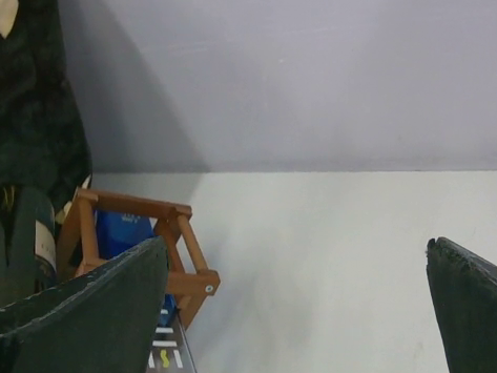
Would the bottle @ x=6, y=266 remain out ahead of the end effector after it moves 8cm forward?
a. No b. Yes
b. Yes
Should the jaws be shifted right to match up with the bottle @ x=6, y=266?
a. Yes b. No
b. No
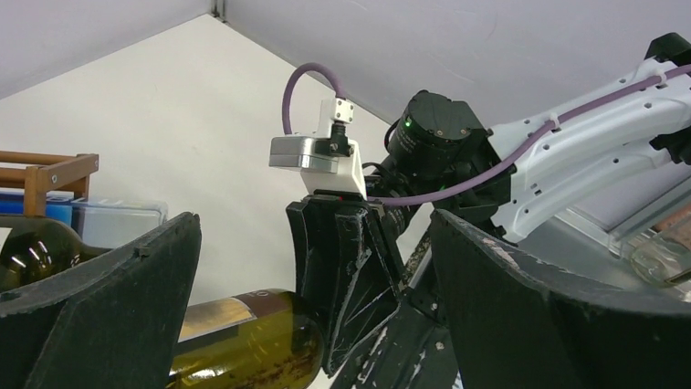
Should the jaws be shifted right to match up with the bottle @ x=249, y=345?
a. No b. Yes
a. No
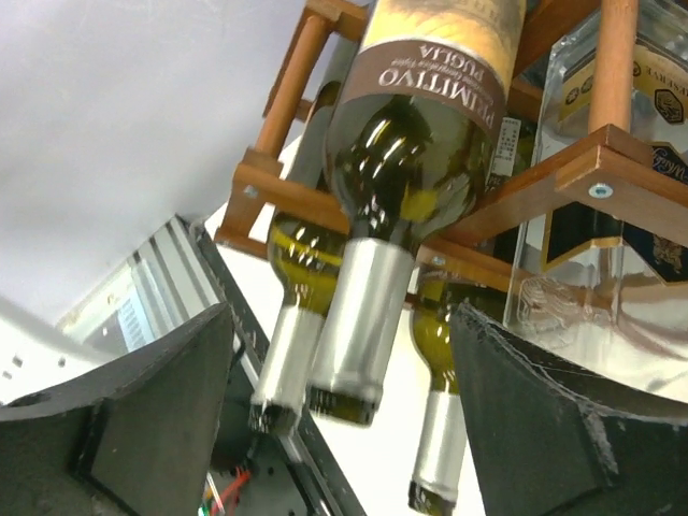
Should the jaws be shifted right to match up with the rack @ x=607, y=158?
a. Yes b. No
a. Yes
